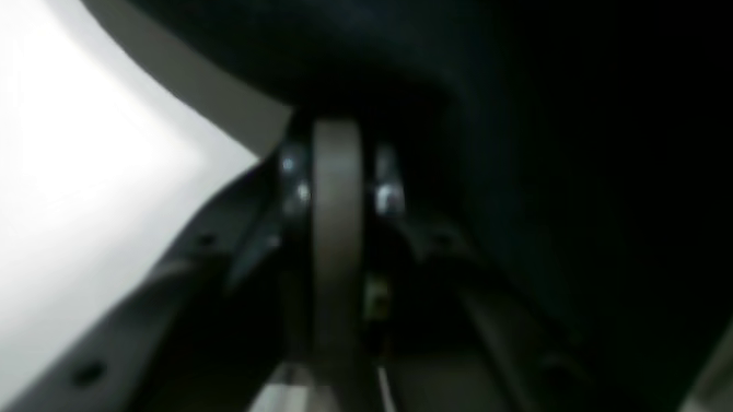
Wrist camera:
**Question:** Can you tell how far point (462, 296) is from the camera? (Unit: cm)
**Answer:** approximately 7.6 centimetres

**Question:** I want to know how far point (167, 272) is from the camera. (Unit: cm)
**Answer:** approximately 7.6 centimetres

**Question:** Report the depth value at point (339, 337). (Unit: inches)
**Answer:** approximately 4.1 inches

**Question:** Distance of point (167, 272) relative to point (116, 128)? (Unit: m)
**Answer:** approximately 0.052 metres

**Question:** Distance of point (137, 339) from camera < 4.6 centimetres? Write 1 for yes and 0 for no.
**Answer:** 0

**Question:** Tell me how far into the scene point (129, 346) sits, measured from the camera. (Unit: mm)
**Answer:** approximately 65 millimetres

